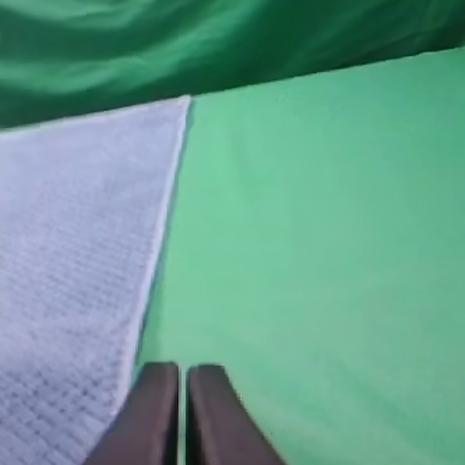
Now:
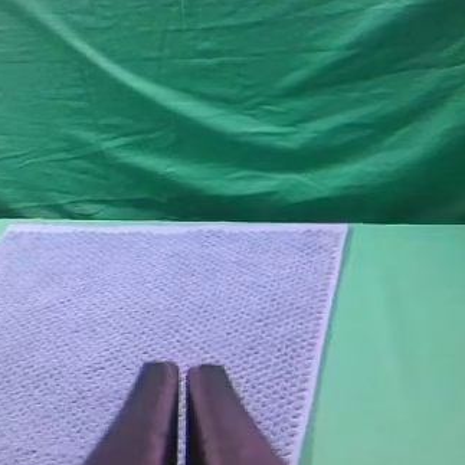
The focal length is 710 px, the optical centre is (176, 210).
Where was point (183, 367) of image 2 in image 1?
[28, 247]
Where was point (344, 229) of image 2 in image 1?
[187, 100]
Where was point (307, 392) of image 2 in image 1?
[155, 238]
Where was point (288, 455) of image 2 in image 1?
[138, 293]
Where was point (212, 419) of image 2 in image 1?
on the gripper
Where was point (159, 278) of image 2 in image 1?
[0, 178]
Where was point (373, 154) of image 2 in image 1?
[204, 20]
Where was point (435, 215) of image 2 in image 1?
[274, 73]
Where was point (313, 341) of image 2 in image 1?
[160, 197]
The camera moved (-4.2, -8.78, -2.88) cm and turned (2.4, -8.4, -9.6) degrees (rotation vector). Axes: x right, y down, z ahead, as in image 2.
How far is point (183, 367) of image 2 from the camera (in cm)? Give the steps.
Same point in image 1: (28, 247)
Lens distortion: small
Without the rotation = (28, 247) rotated by (-2.4, 8.4, 9.6) degrees = (127, 260)
Disparity in y = 260 - 367 = -107 px
Pixels from centre = 260 - 210 = 50 px
Depth = (focal length * move down - pixels from centre * move ahead) / disparity = (710 * (-8.78) - 50 * (-2.88)) / (-107) = (-6233.8 - (-144)) / (-107) = -6089.8 / (-107) = 56.9 cm
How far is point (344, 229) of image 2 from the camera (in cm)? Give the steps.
Same point in image 1: (187, 100)
Lens distortion: small
Without the rotation = (187, 100) rotated by (-2.4, 8.4, 9.6) degrees = (307, 141)
Disparity in y = 141 - 229 = -88 px
Pixels from centre = 141 - 210 = -69 px
Depth = (focal length * move down - pixels from centre * move ahead) / disparity = (710 * (-8.78) - (-69) * (-2.88)) / (-88) = (-6233.8 - 198.72) / (-88) = -6432.52 / (-88) = 73.1 cm
